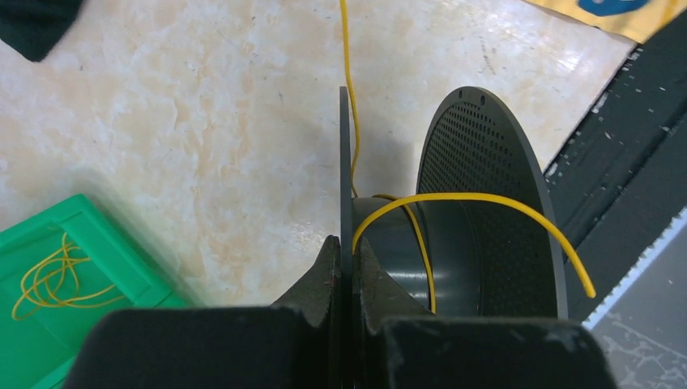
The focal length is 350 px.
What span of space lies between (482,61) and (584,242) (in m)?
0.18

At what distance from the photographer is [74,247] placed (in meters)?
0.34

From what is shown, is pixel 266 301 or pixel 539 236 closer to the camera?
pixel 539 236

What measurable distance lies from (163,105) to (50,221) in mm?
133

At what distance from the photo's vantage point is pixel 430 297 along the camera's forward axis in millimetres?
164

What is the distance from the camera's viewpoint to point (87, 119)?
0.31m

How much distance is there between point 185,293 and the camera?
360 mm

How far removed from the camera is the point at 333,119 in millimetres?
301

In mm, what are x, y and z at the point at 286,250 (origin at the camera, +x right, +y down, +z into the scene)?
(-61, 53, 338)

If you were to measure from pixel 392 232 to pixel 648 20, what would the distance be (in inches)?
10.42

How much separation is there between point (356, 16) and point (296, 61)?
0.06 m

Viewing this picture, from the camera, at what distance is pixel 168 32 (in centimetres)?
28.9

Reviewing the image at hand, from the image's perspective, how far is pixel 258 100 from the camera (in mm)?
301

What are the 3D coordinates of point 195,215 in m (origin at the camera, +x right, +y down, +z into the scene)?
(-0.147, 0.020, 0.334)

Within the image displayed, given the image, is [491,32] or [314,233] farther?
[314,233]

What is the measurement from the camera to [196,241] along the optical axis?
34.2cm

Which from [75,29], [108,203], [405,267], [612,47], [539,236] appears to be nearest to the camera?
[539,236]
